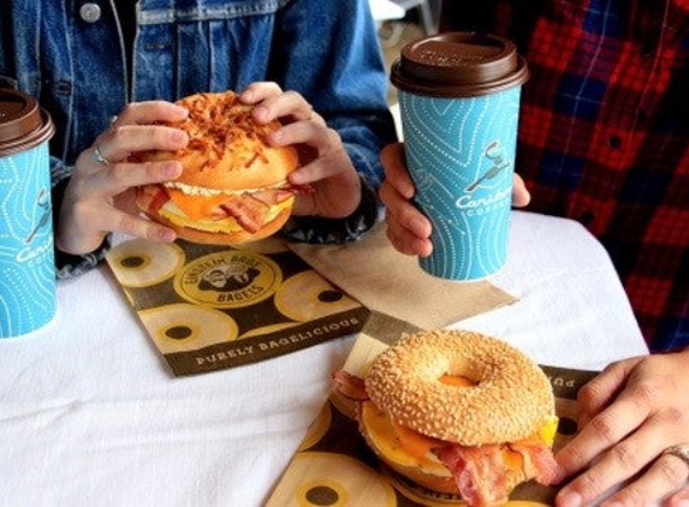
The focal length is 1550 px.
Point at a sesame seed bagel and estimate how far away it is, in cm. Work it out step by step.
Position in the image: (462, 407)
Edges: (366, 374), (553, 403)
Size in the image = sqrt((553 - 366)^2 + (403 - 374)^2) = 189 px
Actual size ≈ 10.7 cm
Depth = focal length * actual size / size in the image = 1550 * 10.7 / 189 = 87.8 cm
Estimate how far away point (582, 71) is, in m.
1.175
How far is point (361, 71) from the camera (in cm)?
120.2
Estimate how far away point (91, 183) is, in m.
1.002
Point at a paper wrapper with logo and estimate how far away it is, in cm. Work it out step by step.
Position in the image: (230, 302)
Edges: (119, 282), (364, 318)
Size in the image = sqrt((364 - 119)^2 + (318 - 282)^2) = 248 px
Actual size ≈ 16.3 cm
Depth = focal length * actual size / size in the image = 1550 * 16.3 / 248 = 101.9 cm
